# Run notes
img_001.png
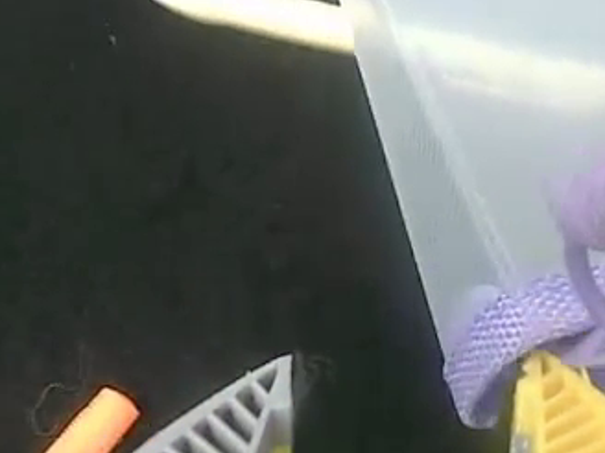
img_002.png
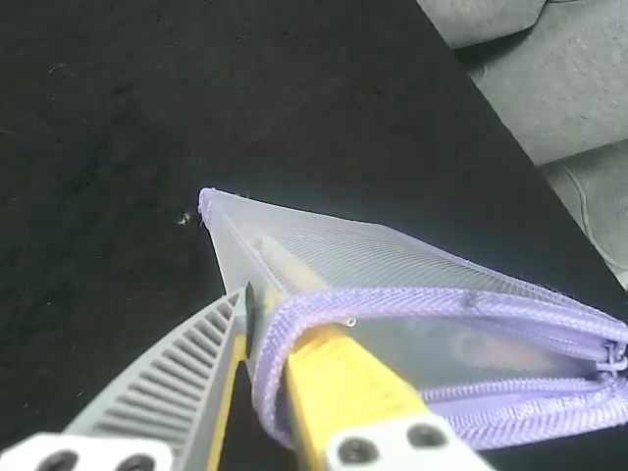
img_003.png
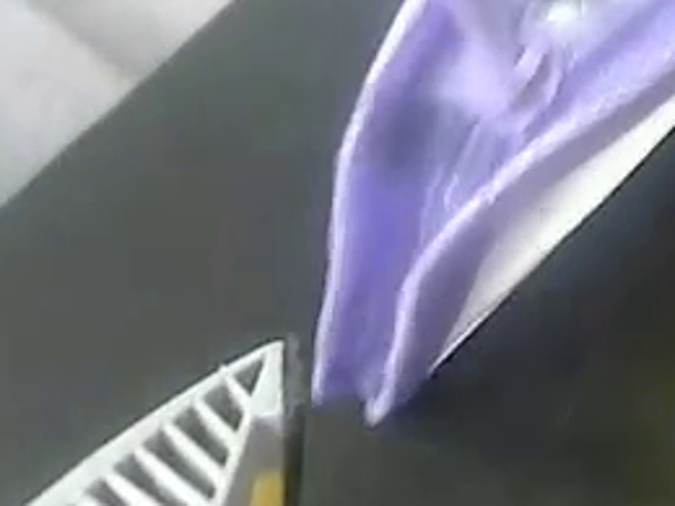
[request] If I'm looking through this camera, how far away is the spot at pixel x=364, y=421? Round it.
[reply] Around 36 centimetres.
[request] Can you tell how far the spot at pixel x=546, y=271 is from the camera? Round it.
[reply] Somewhere near 36 centimetres.
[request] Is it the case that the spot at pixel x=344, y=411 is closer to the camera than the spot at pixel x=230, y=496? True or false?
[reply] False.
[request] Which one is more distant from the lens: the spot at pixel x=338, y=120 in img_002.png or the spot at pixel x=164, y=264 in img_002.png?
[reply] I think the spot at pixel x=338, y=120 in img_002.png.
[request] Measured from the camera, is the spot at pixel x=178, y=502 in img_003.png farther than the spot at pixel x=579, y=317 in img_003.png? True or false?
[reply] False.
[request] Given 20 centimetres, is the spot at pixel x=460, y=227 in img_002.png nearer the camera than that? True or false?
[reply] False.
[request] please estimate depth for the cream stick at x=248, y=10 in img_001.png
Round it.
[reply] I'd say 25 centimetres.
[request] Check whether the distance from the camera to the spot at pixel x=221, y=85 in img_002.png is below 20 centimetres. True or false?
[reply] False.
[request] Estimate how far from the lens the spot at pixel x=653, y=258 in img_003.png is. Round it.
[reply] 34 centimetres from the camera.
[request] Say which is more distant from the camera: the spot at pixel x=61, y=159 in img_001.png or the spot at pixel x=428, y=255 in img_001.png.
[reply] The spot at pixel x=61, y=159 in img_001.png is more distant.
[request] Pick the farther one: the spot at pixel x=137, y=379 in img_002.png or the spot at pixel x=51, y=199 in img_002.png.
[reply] That's the spot at pixel x=51, y=199 in img_002.png.
